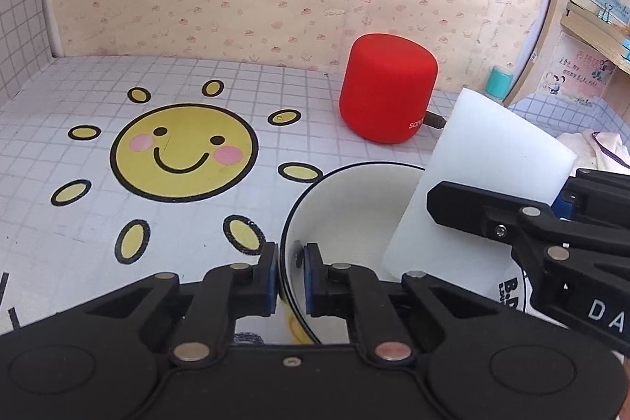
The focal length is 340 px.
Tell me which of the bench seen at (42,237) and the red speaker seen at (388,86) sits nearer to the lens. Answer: the bench
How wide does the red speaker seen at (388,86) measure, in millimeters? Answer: around 76 millimeters
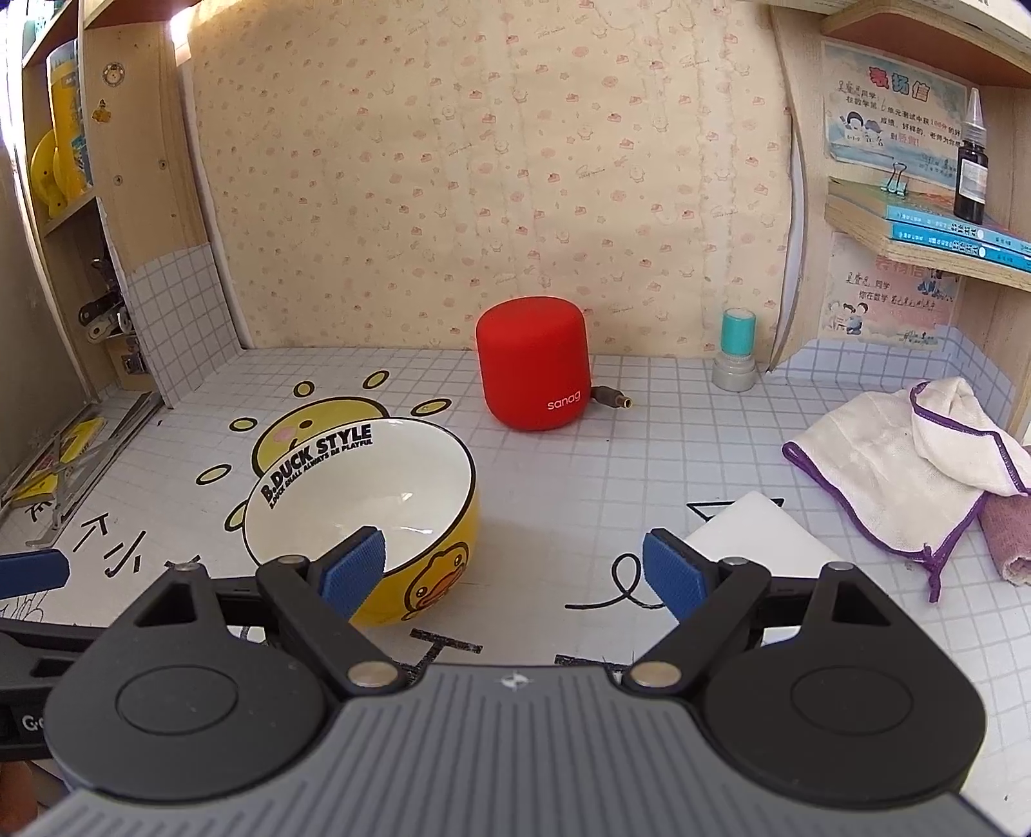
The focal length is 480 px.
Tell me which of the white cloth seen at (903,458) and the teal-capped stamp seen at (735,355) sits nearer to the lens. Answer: the white cloth
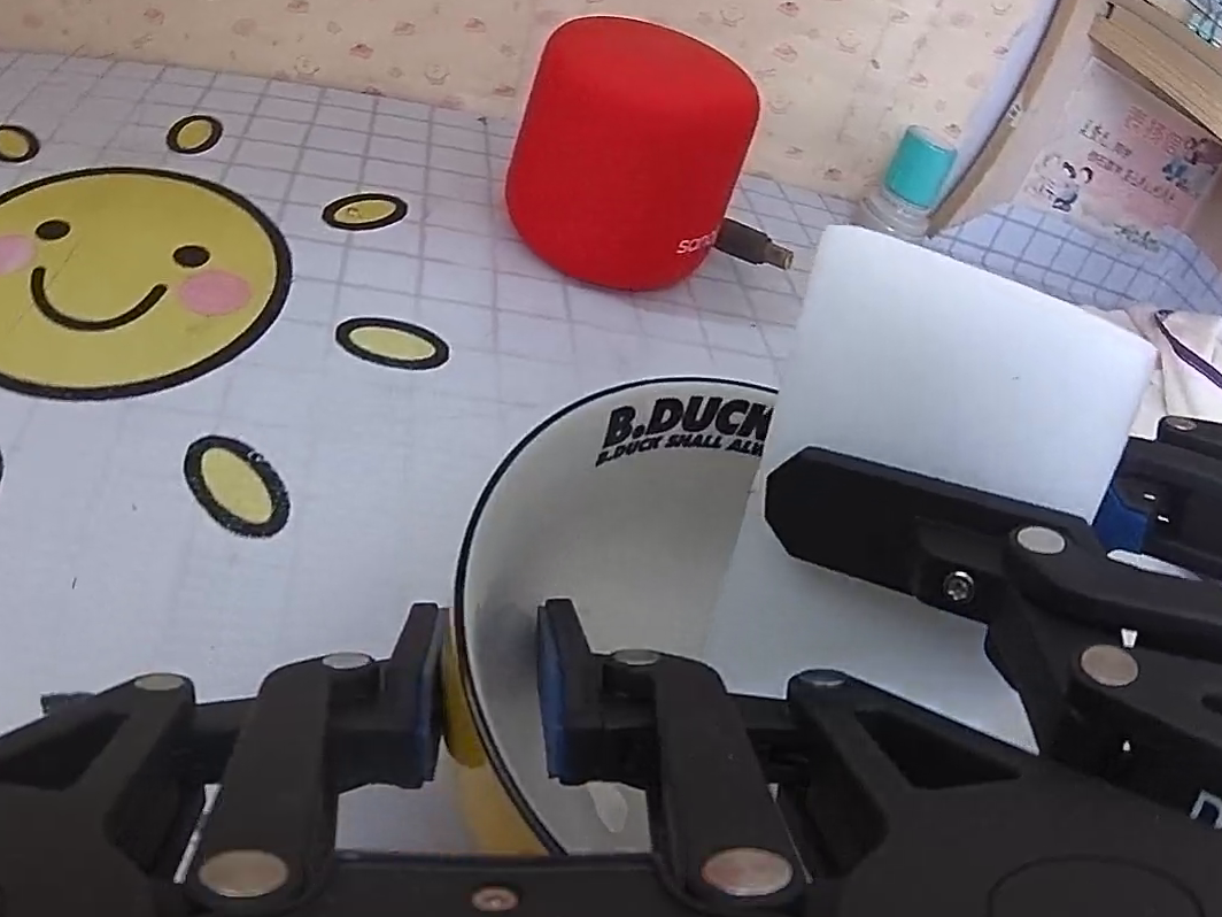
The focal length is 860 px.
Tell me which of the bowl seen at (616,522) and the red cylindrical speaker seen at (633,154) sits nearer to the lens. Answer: the bowl
